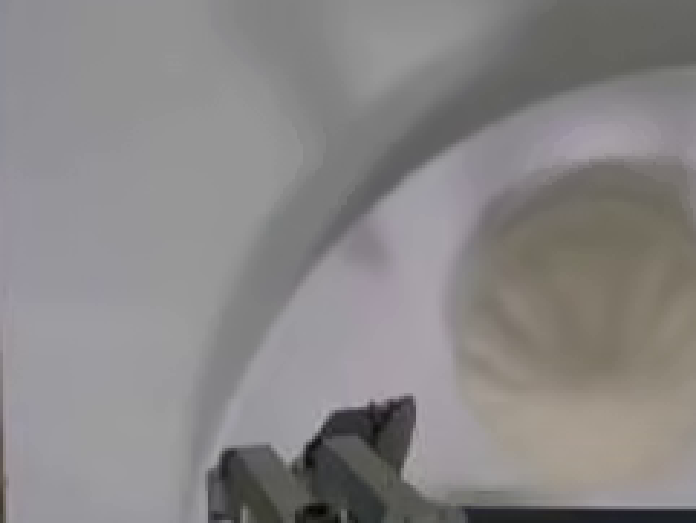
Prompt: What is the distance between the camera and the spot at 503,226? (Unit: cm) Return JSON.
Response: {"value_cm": 26.4}

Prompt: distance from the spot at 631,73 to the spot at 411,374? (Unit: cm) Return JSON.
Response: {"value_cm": 10.9}

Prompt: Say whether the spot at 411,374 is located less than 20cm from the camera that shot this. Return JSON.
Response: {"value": false}

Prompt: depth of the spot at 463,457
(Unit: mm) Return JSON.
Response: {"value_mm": 286}

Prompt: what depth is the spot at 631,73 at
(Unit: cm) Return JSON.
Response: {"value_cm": 26.8}

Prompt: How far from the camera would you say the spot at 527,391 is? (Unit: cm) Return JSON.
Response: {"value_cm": 27.4}

